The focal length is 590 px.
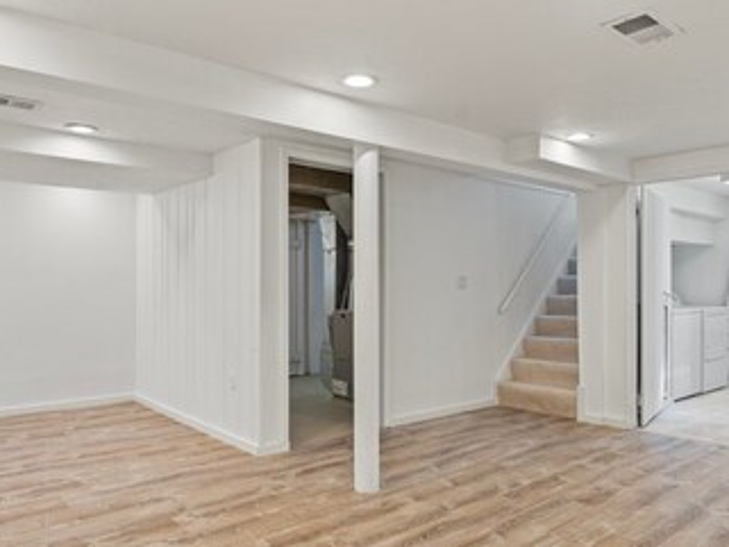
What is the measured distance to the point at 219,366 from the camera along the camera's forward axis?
16.2 ft

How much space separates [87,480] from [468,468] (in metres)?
2.58

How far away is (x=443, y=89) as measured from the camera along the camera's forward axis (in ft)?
11.3

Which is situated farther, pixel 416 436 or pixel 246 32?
pixel 416 436

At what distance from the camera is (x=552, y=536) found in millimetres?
2963

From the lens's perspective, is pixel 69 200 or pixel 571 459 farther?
pixel 69 200

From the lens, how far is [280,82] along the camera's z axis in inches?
129

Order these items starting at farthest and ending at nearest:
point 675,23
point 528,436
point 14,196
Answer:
point 14,196, point 528,436, point 675,23

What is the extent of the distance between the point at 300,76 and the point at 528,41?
1201 mm

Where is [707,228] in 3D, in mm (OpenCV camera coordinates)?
(4653, -610, 7783)

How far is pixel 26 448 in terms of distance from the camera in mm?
4785

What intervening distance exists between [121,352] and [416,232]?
359cm

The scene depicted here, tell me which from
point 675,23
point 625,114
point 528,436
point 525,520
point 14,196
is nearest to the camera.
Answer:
point 675,23

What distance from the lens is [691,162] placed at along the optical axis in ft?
16.3

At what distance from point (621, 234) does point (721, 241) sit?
137 inches

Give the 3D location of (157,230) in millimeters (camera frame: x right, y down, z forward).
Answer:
(-2113, -440, 6172)

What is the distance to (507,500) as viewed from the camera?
3468 mm

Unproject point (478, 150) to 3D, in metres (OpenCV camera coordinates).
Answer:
(0.88, -0.93, 4.45)

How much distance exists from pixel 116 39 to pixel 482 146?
2685mm

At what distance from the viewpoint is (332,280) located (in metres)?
8.40

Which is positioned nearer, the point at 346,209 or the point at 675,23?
the point at 675,23

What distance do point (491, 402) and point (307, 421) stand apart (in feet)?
6.50

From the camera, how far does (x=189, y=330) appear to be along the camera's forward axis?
5449mm
